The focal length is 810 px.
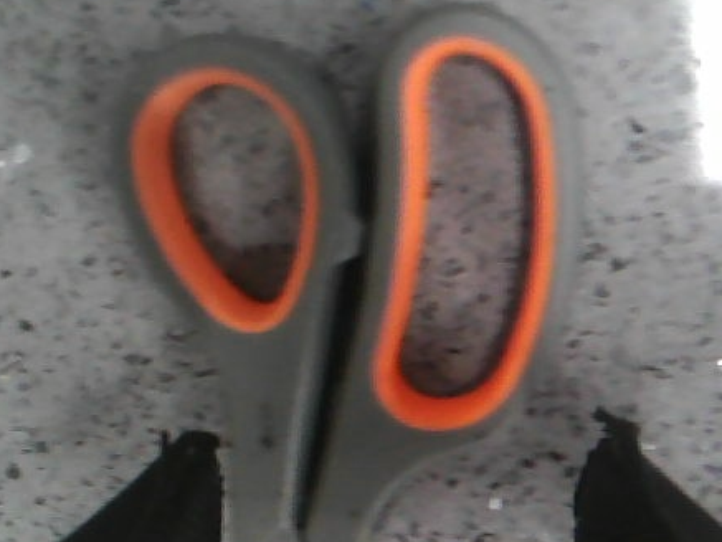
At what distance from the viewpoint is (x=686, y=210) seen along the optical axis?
0.13 metres

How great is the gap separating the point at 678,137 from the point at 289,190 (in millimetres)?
66

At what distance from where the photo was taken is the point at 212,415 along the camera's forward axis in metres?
0.16

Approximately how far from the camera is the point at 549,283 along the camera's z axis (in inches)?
5.13

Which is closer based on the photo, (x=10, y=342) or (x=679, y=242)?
(x=679, y=242)

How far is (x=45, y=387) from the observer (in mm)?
165

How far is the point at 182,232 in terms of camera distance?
0.14 meters

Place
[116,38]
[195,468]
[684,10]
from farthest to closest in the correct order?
[116,38] → [684,10] → [195,468]

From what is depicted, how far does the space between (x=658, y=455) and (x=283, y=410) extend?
6.7cm

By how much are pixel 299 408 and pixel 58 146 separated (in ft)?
0.21

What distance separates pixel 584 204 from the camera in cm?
13.1

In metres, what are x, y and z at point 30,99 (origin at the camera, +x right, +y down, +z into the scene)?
(-0.059, -0.031, 0.151)

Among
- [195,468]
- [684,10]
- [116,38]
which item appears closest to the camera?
[195,468]

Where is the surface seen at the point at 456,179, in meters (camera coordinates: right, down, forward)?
(0.016, -0.016, 0.139)

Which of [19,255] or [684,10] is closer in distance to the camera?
[684,10]

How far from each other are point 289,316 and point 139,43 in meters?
0.05

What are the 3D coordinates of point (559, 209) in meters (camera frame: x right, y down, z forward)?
(0.031, -0.010, 0.127)

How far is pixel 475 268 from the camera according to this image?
0.14 meters

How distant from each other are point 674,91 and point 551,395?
5.6 centimetres

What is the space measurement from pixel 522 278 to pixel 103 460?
91 mm

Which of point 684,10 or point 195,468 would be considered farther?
point 684,10

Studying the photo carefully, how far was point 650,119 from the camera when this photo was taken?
129 mm

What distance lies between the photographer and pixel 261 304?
148 mm
